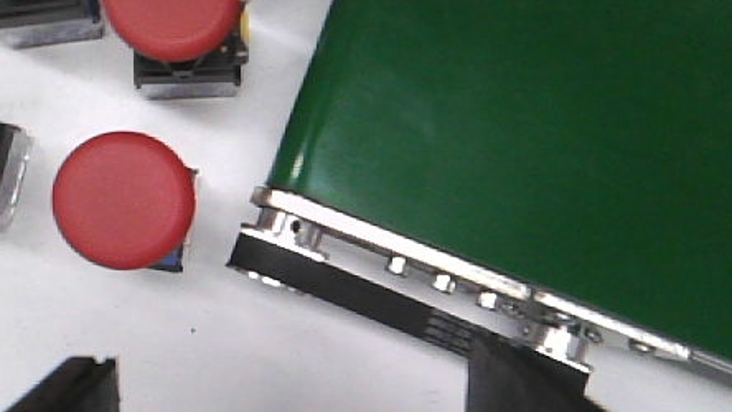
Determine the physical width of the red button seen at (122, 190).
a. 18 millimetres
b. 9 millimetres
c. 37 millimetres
c
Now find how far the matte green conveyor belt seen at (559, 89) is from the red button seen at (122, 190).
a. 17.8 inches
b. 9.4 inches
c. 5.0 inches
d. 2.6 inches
c
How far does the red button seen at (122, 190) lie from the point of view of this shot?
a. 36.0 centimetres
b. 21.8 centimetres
b
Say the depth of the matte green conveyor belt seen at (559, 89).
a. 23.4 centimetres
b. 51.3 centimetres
a
